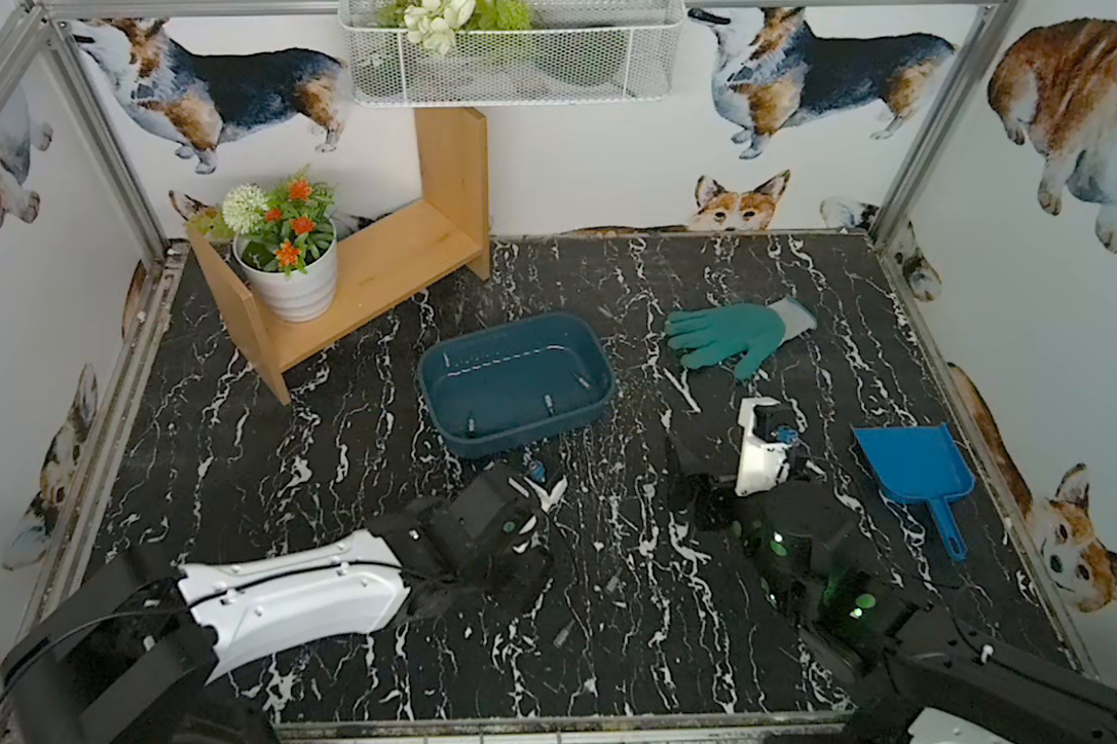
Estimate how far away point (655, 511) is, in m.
0.944
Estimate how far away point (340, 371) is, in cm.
108.8
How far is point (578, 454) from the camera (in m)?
0.996
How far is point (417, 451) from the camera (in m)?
1.000
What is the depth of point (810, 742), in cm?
77.2
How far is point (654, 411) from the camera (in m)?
1.037
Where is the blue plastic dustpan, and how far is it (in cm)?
(924, 461), 97.4 cm
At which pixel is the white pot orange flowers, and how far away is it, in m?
(285, 246), 0.943 m
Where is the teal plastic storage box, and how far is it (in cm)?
(486, 386), 107.6 cm
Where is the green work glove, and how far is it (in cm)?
(753, 333), 110.4 cm
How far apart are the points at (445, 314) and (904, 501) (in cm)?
65.3
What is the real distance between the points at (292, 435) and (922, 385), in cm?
86.5
